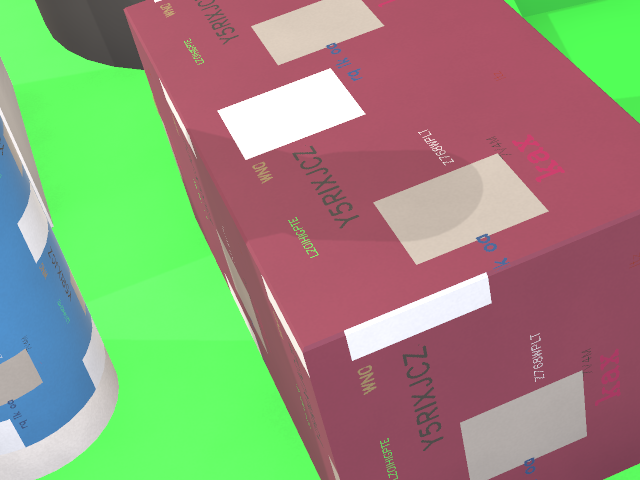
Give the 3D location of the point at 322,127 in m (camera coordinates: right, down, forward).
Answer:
(0.001, -0.031, 0.322)

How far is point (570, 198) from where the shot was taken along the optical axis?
0.924ft

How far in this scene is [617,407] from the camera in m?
0.32

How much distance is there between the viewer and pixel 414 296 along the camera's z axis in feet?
0.88

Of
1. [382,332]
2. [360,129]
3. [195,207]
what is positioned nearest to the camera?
[382,332]

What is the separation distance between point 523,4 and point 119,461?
264mm

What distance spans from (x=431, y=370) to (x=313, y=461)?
84 mm

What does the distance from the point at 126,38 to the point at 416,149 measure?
0.26 meters

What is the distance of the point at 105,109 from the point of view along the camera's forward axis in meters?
0.53

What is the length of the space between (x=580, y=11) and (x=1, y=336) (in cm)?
29.2

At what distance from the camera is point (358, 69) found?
13.39 inches

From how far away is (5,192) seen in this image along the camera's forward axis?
325 mm

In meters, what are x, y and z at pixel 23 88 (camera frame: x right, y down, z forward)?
(-0.139, -0.071, 0.554)

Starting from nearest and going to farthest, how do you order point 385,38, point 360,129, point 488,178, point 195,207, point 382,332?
point 382,332 → point 488,178 → point 360,129 → point 385,38 → point 195,207

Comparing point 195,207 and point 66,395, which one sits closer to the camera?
point 66,395

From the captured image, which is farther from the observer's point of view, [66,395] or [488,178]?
[66,395]

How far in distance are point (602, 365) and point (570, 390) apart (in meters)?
0.01

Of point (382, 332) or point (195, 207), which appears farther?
point (195, 207)

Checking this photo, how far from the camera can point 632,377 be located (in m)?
0.31

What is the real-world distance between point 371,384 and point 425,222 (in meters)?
0.04

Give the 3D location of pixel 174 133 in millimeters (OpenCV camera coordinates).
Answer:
(-48, -35, 387)

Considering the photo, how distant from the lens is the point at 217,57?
0.36 metres

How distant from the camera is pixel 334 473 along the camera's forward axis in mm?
300
